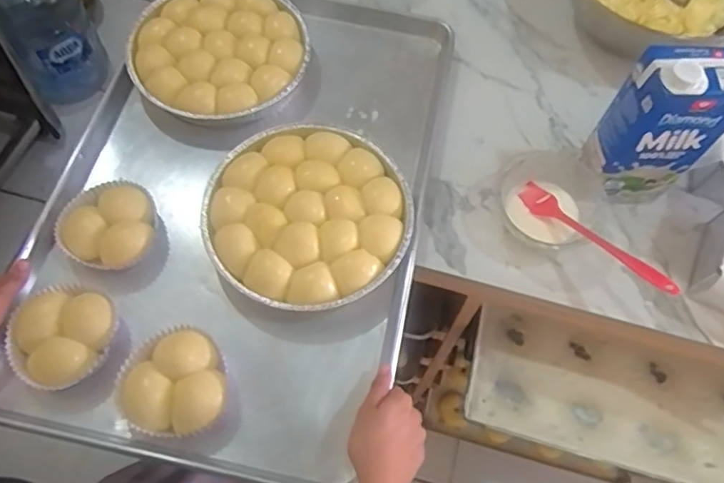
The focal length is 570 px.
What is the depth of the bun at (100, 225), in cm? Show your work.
Opposite edges: (55, 225), (157, 225)
True span across the view: about 10.8 cm
Apparent span = 157 - 55 = 102 px
Depth = focal length * true span / apparent span = 570 * 10.8 / 102 = 60.4 cm
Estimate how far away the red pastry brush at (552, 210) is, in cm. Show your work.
Opposite edges: (520, 189), (680, 290)
True span across the view: about 20.1 cm
Apparent span = sqrt((680 - 520)^2 + (290 - 189)^2) = 189 px
Depth = focal length * true span / apparent span = 570 * 20.1 / 189 = 60.6 cm
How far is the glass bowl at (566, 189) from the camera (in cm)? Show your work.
Opposite edges: (500, 198), (605, 198)
True span across the view: about 11.9 cm
Apparent span = 605 - 500 = 105 px
Depth = focal length * true span / apparent span = 570 * 11.9 / 105 = 64.6 cm
